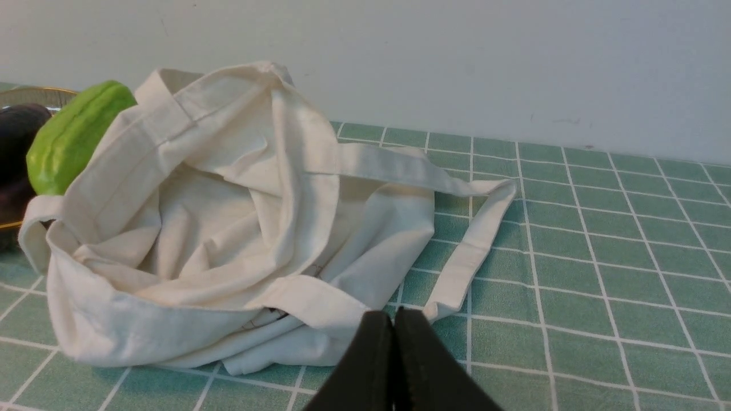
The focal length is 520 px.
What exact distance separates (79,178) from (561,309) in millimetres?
329

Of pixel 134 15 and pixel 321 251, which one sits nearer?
pixel 321 251

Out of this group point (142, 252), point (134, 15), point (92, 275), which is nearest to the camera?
point (92, 275)

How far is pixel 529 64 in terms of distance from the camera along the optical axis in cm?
51.8

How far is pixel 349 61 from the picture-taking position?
1.771 ft

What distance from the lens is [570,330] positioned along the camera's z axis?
349mm

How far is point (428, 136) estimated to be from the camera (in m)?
0.570

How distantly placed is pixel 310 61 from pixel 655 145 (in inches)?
14.95

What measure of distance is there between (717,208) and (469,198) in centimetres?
24.0

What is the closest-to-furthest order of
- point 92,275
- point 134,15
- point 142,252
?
point 92,275
point 142,252
point 134,15

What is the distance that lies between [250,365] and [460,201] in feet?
0.814

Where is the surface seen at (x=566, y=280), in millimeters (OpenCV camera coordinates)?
(151, 53, 390)

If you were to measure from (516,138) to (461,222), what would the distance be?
0.602ft

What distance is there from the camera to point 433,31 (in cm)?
50.8

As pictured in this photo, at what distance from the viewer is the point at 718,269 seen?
41.7 centimetres

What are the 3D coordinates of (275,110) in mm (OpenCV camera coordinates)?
(-63, -70, 361)

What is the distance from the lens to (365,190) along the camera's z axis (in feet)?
1.332

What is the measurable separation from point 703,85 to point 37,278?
0.599m

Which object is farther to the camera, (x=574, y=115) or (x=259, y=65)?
(x=574, y=115)

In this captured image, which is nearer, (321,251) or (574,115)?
(321,251)

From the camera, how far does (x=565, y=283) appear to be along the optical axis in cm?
38.7

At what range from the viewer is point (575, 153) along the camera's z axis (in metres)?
0.559

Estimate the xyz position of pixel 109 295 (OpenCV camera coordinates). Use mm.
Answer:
(-126, 42, 255)
